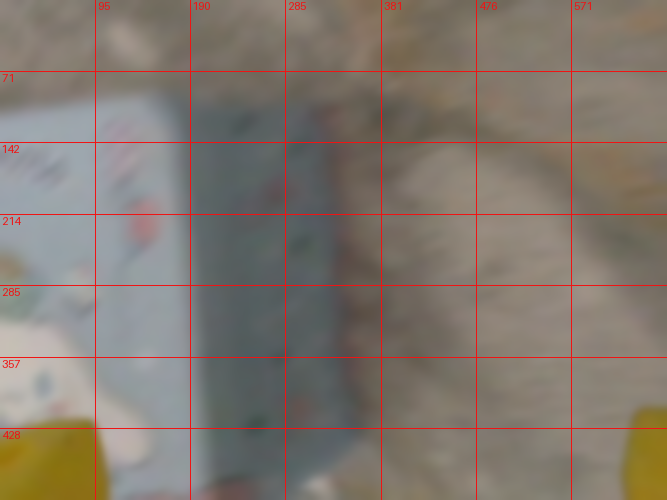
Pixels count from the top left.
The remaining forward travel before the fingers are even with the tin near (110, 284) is 98mm.
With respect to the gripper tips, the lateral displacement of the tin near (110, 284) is 68mm to the left.
